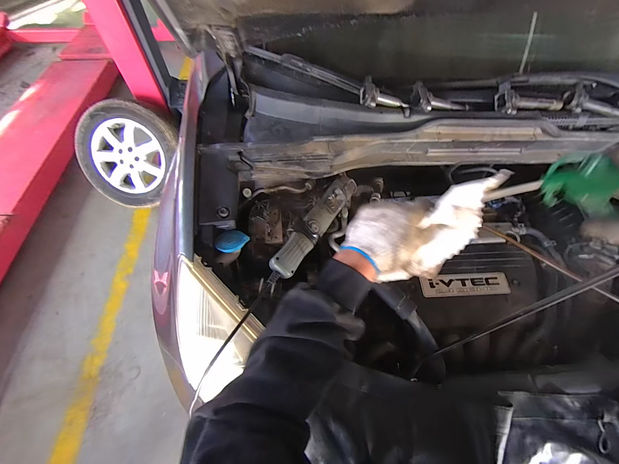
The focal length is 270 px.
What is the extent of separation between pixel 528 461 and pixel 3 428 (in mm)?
2278

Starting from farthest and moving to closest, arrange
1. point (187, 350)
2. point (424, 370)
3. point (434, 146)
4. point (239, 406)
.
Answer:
point (434, 146), point (424, 370), point (187, 350), point (239, 406)

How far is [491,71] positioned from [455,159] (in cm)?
26.6

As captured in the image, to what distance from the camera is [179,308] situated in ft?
1.73

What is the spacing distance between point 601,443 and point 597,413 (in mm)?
44

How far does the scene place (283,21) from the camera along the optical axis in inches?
19.53

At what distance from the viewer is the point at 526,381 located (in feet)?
1.58

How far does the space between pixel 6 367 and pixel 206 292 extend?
6.308 feet

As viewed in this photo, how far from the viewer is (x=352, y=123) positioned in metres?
0.65

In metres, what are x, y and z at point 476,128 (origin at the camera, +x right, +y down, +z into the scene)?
(0.405, -0.249, 0.646)

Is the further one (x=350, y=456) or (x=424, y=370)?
(x=424, y=370)

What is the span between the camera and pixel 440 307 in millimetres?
629

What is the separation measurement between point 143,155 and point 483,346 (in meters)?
2.18

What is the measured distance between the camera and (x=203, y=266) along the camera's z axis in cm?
51.3

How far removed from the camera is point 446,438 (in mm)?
431

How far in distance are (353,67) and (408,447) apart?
80.4 centimetres

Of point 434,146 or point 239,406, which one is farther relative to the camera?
point 434,146

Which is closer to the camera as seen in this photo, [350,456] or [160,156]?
[350,456]

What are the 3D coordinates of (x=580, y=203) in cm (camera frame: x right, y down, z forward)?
(32.0, -3.4, 31.5)

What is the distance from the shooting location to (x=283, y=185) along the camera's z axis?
671 mm

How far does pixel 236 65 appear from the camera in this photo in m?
0.62

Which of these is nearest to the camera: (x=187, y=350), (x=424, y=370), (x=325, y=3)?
(x=325, y=3)

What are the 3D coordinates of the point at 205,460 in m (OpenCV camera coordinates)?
(-0.094, 0.206, 0.241)
